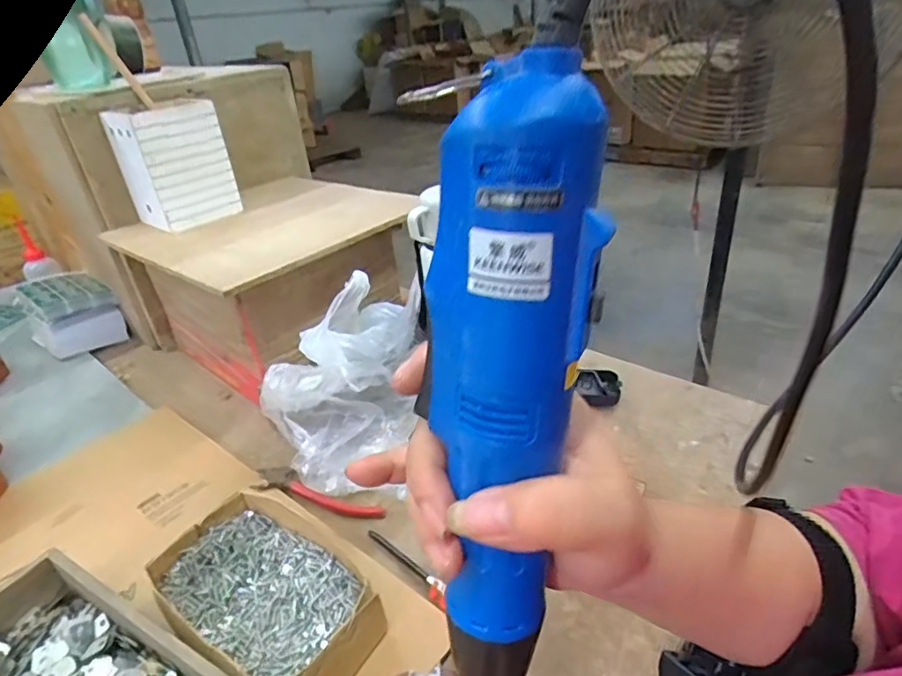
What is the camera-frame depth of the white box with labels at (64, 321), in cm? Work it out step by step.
Edge pixels: (30, 325), (117, 299)
Physical size across the line of sight ≈ 14.8 cm
Size in pixels = √((117 - 30)² + (325 - 299)²) = 91 px
Focal length ≈ 550 px
Depth = focal length · physical size / size in pixels = 550 · 14.8 / 91 = 89.5 cm
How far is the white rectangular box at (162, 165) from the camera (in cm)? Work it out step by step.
Edge pixels: (156, 105), (194, 228)
Physical size across the line of sight ≈ 17.5 cm
Size in pixels = √((194 - 156)² + (228 - 105)²) = 129 px
Depth = focal length · physical size / size in pixels = 550 · 17.5 / 129 = 74.6 cm
